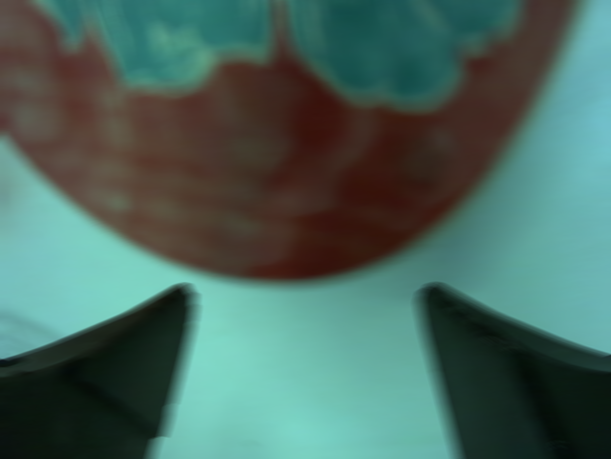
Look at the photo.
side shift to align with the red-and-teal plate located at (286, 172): 7 mm left.
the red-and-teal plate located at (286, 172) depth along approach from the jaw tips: 30 mm.
